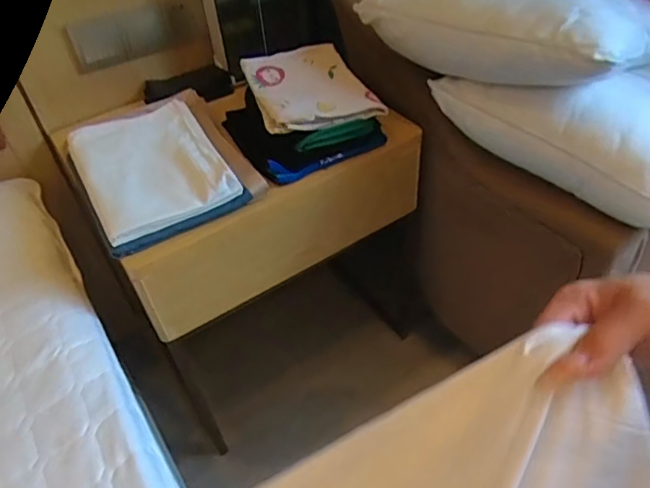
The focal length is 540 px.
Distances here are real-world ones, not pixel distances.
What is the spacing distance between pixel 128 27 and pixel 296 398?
2.804 ft

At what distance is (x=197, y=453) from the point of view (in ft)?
4.016

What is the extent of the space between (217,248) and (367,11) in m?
0.475

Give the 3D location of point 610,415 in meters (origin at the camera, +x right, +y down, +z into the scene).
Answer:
(0.149, 0.089, 0.282)

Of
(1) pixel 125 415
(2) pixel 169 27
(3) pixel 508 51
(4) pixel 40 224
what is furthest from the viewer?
(2) pixel 169 27

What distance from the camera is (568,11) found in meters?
0.752

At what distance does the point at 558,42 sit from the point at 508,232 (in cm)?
33.0

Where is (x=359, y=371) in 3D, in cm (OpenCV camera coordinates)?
(7.8, 29.1, 123.2)

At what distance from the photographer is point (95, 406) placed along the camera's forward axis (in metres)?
0.683

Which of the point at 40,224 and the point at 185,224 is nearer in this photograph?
the point at 185,224

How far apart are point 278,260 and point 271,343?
34.5cm

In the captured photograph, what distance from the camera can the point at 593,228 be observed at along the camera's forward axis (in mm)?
839

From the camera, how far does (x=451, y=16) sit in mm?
771

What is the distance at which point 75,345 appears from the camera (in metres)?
0.749

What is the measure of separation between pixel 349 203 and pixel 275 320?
0.365m

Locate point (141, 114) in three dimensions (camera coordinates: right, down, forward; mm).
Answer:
(-336, -238, 991)

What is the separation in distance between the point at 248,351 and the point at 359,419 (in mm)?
288

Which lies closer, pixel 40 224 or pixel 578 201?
pixel 578 201

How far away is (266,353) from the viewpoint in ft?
4.050

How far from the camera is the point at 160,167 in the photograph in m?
0.841

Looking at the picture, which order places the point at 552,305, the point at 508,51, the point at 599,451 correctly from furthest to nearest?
the point at 508,51
the point at 552,305
the point at 599,451

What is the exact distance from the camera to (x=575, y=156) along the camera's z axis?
0.787m

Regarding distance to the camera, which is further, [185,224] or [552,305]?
[185,224]
